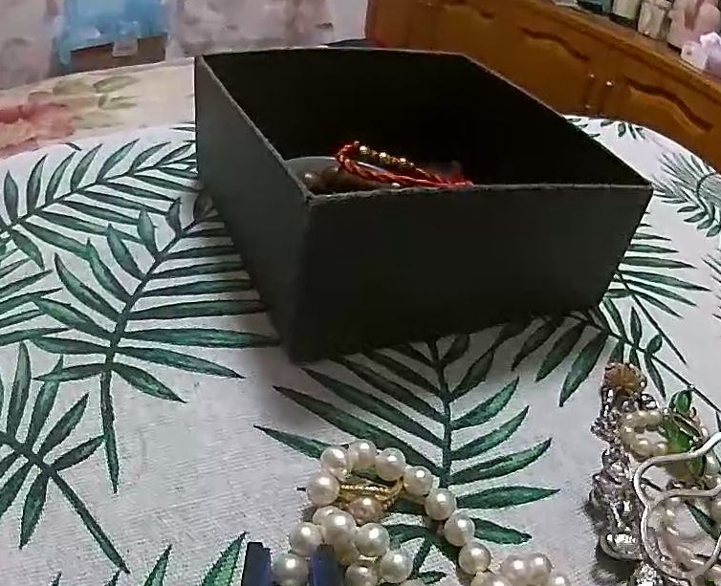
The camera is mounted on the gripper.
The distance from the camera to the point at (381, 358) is 0.178 meters.
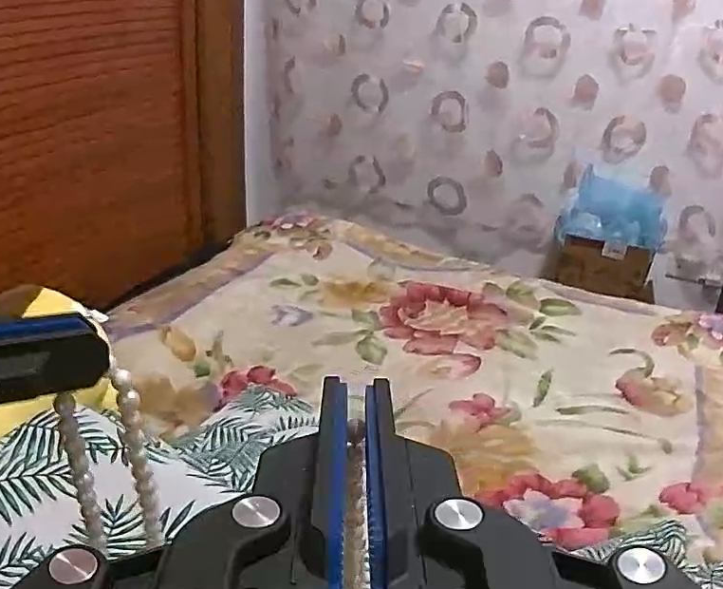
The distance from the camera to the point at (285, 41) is 2.174 meters.
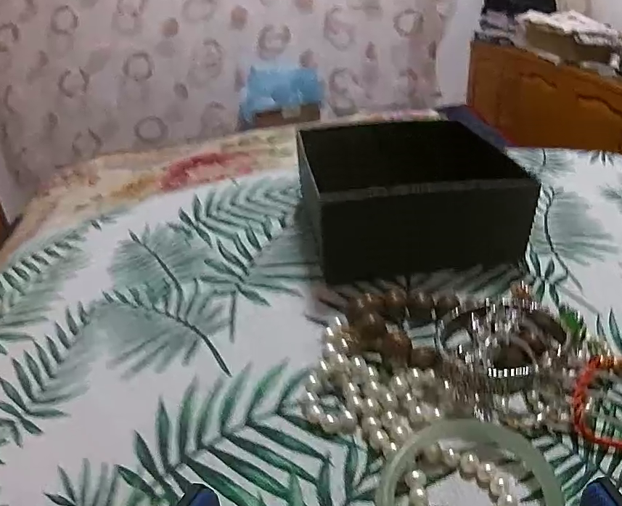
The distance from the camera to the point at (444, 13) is 1.977 meters.
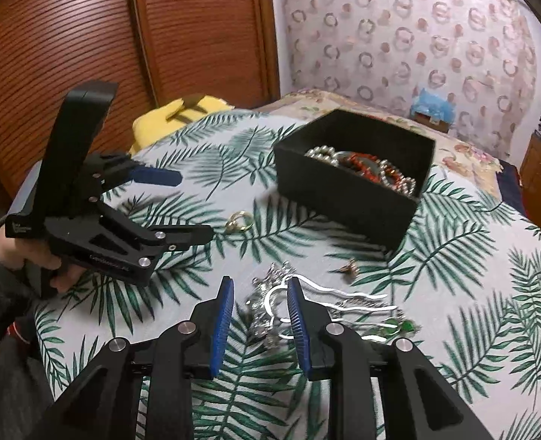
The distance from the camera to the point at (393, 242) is 0.165 meters.
